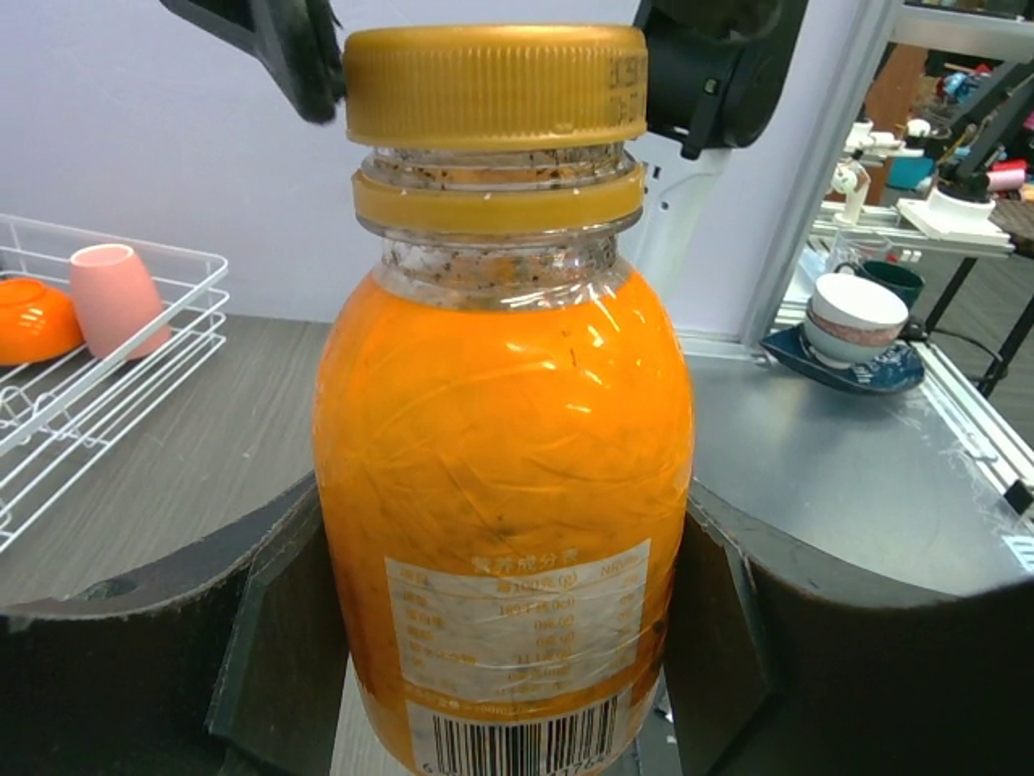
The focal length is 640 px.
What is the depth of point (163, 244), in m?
0.788
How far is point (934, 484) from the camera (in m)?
0.684
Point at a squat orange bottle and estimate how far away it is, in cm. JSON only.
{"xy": [504, 421], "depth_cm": 7.9}
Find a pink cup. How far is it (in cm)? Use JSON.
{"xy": [117, 299], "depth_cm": 64.5}
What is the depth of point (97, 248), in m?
0.659
